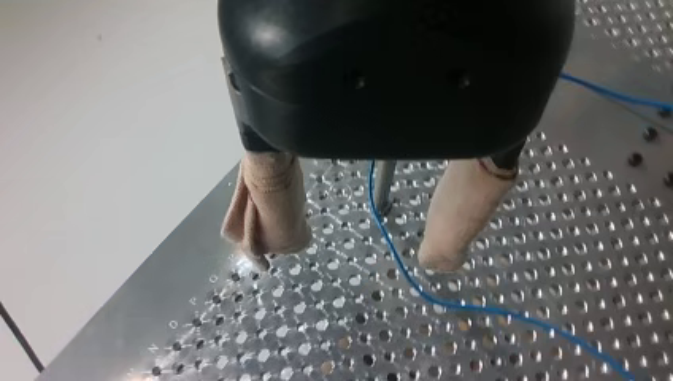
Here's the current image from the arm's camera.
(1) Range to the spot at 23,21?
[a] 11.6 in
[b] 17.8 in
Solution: [b] 17.8 in
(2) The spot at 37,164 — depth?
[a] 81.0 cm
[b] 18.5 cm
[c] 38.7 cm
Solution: [c] 38.7 cm
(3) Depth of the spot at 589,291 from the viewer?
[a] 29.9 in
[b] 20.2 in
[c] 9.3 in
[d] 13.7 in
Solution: [d] 13.7 in
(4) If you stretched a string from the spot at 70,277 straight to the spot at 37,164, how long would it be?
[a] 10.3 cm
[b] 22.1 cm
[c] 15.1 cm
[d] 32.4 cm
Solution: [a] 10.3 cm
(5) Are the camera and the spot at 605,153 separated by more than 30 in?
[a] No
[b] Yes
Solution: [a] No
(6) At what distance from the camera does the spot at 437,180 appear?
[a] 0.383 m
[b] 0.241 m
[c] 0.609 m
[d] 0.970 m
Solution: [a] 0.383 m
